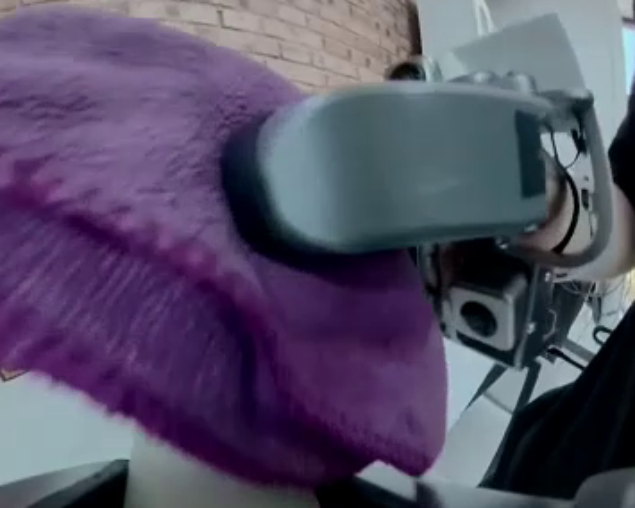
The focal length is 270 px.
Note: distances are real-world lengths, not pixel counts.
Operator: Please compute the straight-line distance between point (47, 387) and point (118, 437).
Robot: About 22.7 cm.
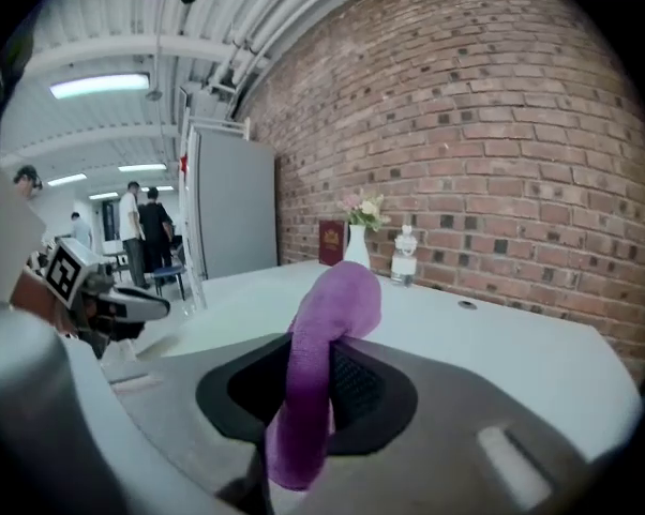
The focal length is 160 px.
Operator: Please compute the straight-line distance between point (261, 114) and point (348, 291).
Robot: About 182.1 cm.
